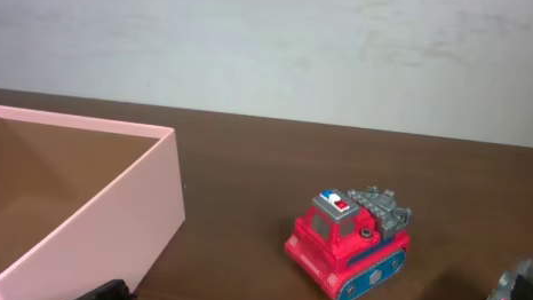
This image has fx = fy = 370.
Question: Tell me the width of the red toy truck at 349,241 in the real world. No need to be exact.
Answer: 101 millimetres

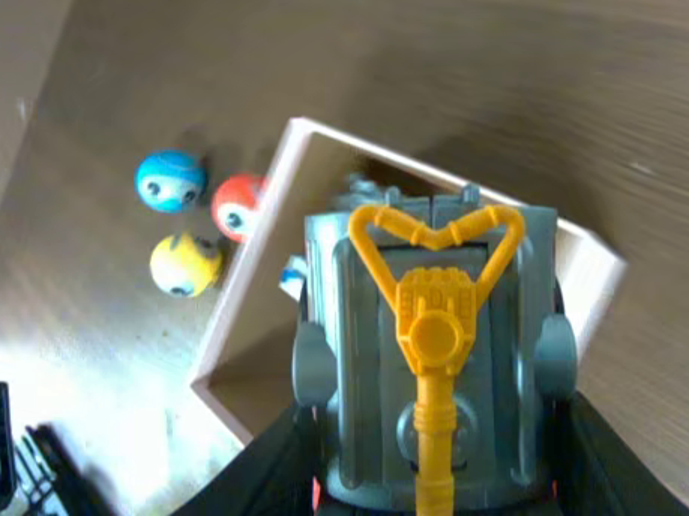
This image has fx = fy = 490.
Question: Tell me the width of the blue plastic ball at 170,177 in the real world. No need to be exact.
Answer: 61 millimetres

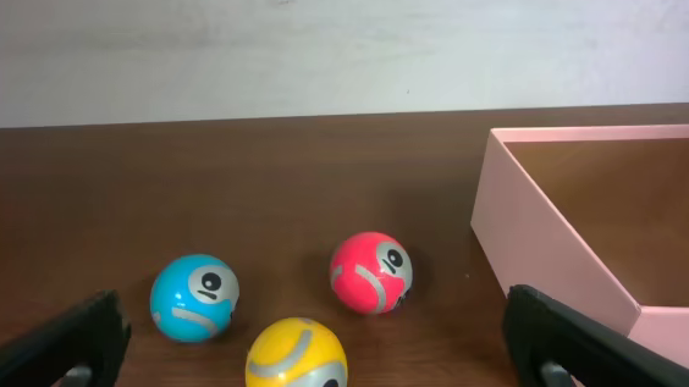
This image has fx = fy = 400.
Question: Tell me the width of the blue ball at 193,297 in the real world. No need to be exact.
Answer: 55 millimetres

